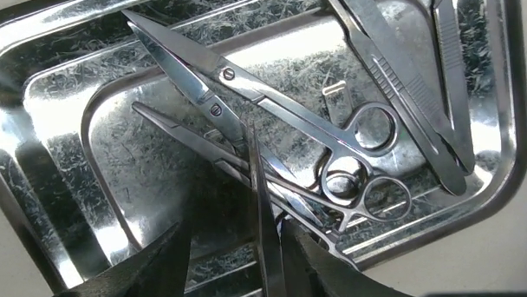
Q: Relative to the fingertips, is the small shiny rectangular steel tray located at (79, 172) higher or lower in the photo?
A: higher
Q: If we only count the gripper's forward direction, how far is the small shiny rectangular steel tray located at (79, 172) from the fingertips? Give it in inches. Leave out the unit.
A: 0.7
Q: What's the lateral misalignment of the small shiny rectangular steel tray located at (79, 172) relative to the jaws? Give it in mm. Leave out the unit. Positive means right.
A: -70
